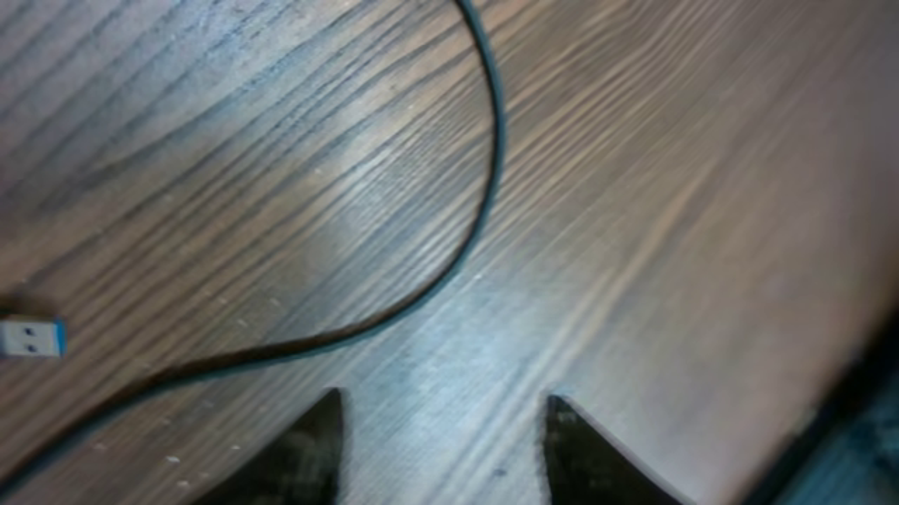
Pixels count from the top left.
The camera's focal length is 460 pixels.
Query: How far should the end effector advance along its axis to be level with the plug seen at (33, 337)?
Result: approximately 4cm
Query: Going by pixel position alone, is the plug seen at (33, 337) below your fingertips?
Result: no
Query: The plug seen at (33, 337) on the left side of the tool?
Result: yes
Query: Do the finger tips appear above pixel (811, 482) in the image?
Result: yes
